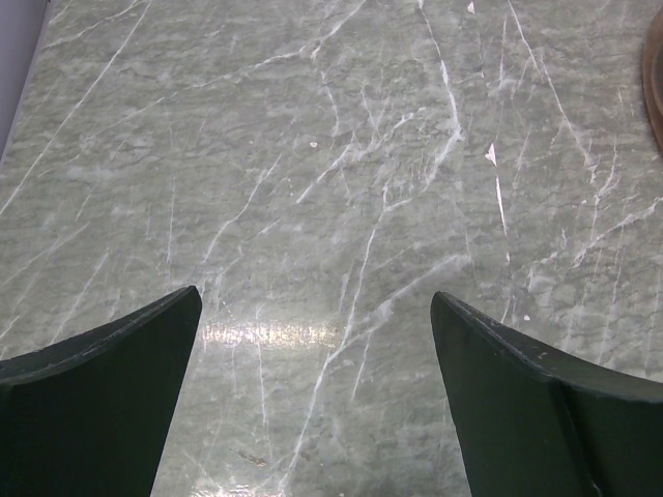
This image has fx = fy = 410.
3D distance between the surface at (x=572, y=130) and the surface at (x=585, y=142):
17 millimeters
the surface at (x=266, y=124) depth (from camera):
421 millimeters
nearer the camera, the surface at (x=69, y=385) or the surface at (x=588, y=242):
The surface at (x=69, y=385)
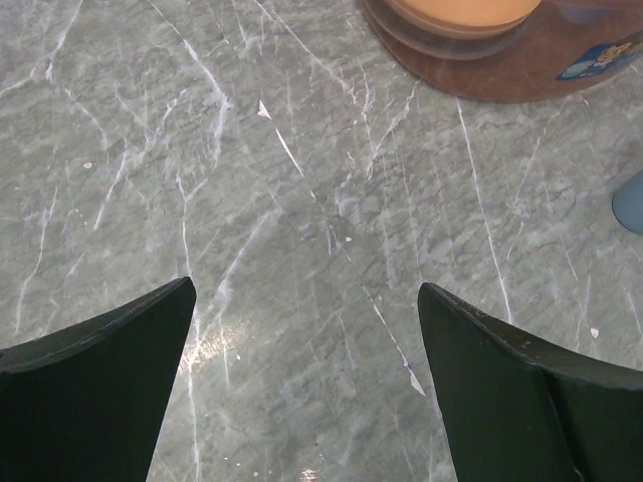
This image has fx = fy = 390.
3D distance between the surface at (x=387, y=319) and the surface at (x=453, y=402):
239 millimeters
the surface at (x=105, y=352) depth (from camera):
91 millimeters
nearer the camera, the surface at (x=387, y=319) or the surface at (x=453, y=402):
The surface at (x=453, y=402)
